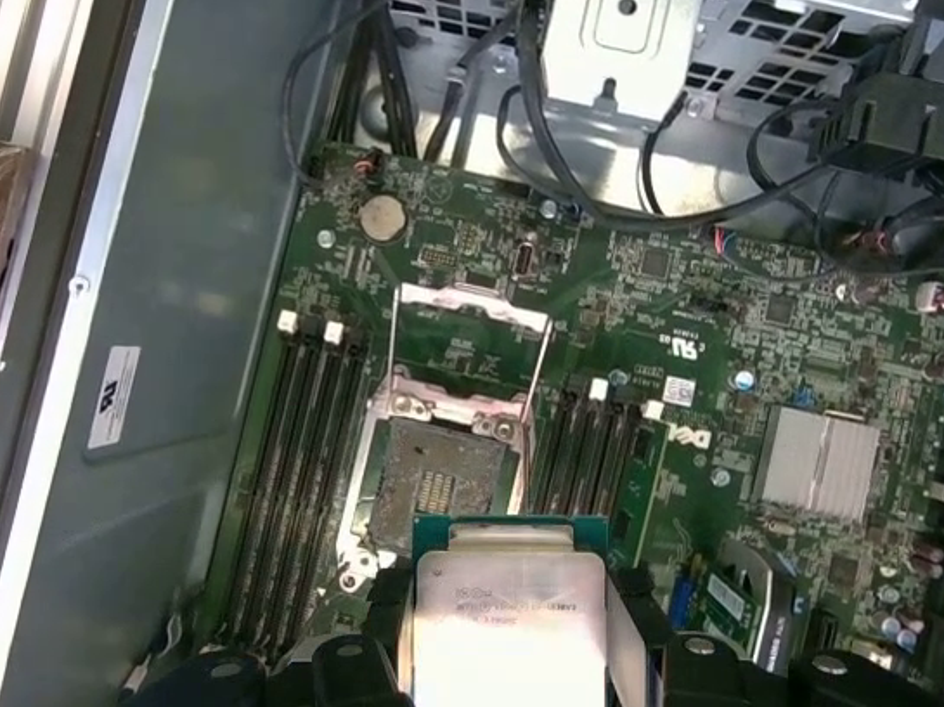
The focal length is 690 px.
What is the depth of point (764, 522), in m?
0.30
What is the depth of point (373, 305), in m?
0.31
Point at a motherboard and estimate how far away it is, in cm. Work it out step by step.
Location: (475, 352)
Opposite edges: (252, 390), (925, 539)
Size in the image = sqrt((925 - 252)^2 + (539 - 390)^2) = 689 px
True size: about 30.4 cm
Depth = focal length * true size / size in the image = 690 * 30.4 / 689 = 30.4 cm
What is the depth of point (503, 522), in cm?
16.1
